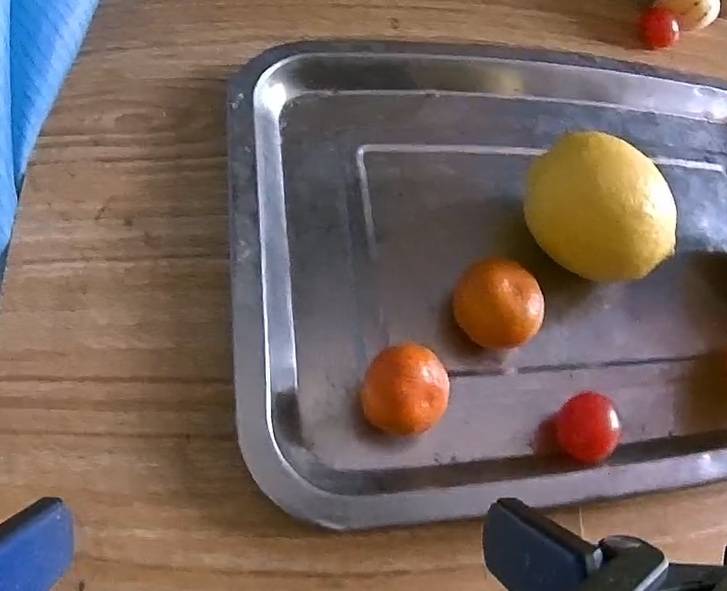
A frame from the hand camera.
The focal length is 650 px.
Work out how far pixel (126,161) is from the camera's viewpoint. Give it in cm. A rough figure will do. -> 25 cm
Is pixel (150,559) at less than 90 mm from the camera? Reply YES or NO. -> NO
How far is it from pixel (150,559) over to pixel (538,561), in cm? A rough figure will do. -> 13 cm
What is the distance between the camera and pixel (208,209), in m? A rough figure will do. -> 0.25 m
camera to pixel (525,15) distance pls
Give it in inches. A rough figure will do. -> 13 in
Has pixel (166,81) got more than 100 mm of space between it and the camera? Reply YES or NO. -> YES
